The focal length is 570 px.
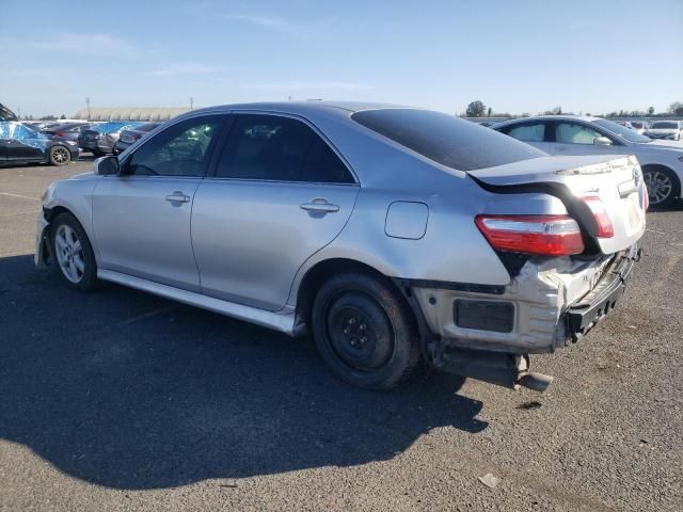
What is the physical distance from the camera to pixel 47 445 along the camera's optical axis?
9.46 feet

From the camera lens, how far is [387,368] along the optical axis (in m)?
3.30

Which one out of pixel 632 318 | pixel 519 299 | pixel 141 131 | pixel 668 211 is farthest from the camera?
pixel 141 131

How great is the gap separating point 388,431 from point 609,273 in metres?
1.58

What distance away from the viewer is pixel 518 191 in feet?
9.25

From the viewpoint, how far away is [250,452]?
2.82 m

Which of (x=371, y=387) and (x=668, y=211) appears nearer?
(x=371, y=387)

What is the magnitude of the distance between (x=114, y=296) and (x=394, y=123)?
10.2ft

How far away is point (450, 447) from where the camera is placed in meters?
2.84

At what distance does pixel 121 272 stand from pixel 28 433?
1952 mm

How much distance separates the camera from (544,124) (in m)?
10.5

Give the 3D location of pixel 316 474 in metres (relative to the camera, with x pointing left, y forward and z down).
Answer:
(0.12, 2.65, 1.02)

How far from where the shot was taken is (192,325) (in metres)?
4.46

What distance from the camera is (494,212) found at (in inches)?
109

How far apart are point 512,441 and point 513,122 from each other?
8902 mm

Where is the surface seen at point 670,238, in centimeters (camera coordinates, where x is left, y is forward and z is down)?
(-438, 754, -23)

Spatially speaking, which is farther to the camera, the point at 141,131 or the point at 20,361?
the point at 141,131

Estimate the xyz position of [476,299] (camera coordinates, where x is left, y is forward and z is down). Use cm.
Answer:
(-68, 284, 22)

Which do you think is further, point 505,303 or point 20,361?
point 20,361

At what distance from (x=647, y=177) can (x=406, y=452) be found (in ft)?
29.6

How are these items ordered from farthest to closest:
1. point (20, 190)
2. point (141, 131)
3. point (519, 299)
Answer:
point (141, 131) > point (20, 190) > point (519, 299)

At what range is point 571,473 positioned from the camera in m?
2.63

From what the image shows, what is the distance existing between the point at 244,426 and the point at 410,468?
0.93 meters
